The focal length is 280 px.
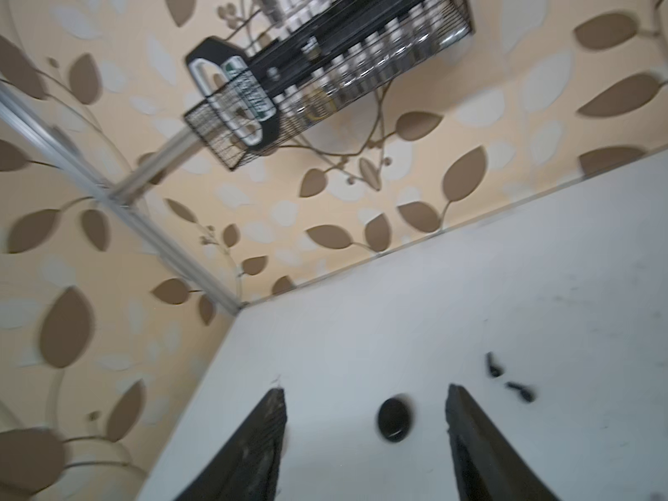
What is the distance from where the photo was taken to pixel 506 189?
51.8 cm

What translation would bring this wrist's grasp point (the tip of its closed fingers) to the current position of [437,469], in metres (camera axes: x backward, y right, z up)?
(-0.209, 0.105, -0.179)

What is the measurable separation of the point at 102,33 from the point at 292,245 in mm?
503

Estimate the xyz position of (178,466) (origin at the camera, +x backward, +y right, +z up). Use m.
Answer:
(-0.571, -0.284, -0.377)

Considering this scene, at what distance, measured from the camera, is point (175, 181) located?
2.309 feet

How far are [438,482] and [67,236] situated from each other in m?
0.835

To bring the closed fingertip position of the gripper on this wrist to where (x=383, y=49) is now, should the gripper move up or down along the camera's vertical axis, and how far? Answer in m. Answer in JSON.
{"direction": "up", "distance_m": 0.258}

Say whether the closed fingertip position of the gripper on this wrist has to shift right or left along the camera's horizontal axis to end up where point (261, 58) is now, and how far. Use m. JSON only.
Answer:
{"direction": "left", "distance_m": 0.095}

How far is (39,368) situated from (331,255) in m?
0.589

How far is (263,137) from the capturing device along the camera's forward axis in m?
0.412

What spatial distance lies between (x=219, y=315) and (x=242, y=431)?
911 millimetres

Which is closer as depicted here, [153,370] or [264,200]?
[264,200]

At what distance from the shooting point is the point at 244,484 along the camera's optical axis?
0.065 metres

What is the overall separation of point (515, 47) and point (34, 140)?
96.7cm

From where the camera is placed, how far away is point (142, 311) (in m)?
0.755

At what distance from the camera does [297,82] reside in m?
0.350

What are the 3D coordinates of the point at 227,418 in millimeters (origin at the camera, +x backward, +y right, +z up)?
(-580, -201, -305)

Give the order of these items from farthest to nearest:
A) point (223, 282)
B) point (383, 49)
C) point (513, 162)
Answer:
point (223, 282), point (513, 162), point (383, 49)

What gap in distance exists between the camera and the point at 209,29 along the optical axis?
1.597ft

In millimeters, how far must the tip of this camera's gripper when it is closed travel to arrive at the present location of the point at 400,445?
316

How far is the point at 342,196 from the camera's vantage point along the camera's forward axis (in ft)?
2.032

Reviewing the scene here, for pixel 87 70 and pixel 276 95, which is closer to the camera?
pixel 276 95

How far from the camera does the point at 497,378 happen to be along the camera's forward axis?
323mm

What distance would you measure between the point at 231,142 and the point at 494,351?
0.457 m

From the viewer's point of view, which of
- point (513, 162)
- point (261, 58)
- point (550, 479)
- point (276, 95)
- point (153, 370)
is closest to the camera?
point (550, 479)

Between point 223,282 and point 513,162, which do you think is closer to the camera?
point 513,162

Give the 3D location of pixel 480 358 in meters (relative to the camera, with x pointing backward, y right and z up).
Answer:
(-0.352, 0.194, -0.132)
